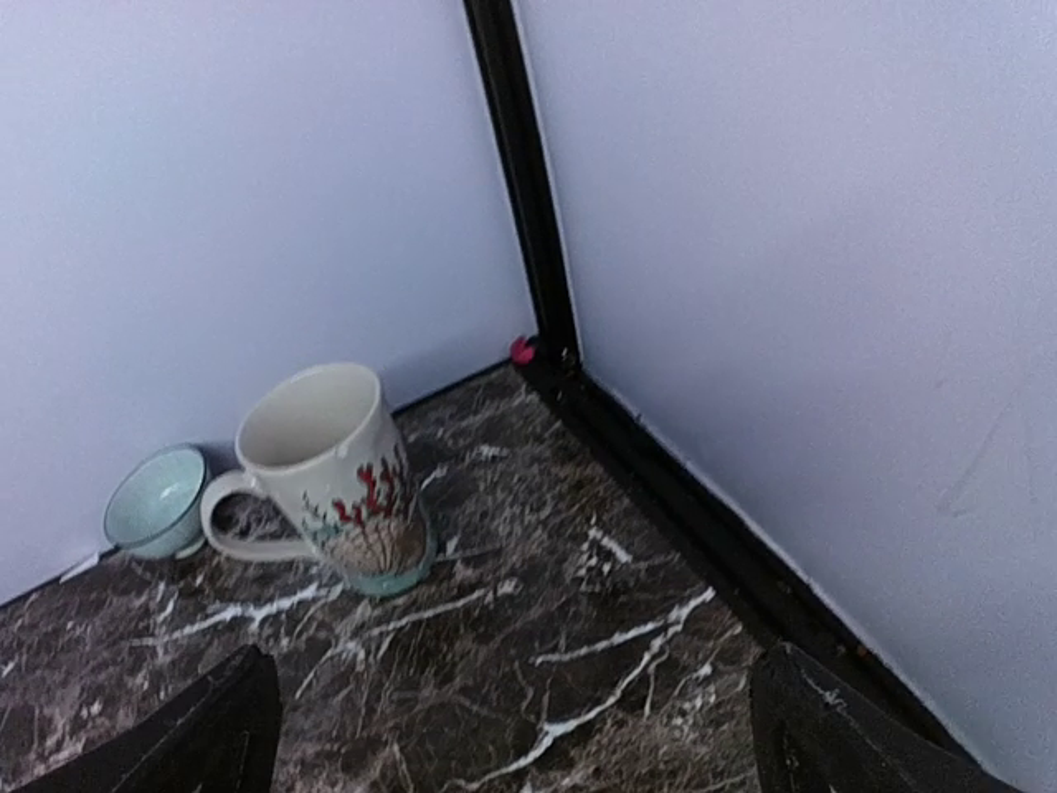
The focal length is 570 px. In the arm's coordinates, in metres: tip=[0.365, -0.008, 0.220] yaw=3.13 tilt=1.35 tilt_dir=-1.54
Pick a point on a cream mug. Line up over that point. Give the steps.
Cream mug: at (317, 413)
Spot straight below the gripper: below the picture
Gap right in the picture ≈ -0.147 m
Gap up in the picture ≈ 0.224 m
Picture right, in the arm's axes = (cos(yaw), sin(yaw)) = (cos(3.13), sin(3.13)) = (-1.000, 0.012)
Picture up, in the arm's axes = (-sin(yaw), cos(yaw)) = (-0.012, -1.000)
Move = gap right × picture right + gap up × picture up = -0.147 × (-1.000, 0.012) + 0.224 × (-0.012, -1.000) = (0.144, -0.226) m
New position = tip + move = (0.365, -0.008) + (0.144, -0.226) = (0.509, -0.234) m
Length of the move = √(0.144² + (-0.226)²) = 0.268 m
Lined up before the move (within 0.02 m)? 0.268 ≥ 0.02, so no
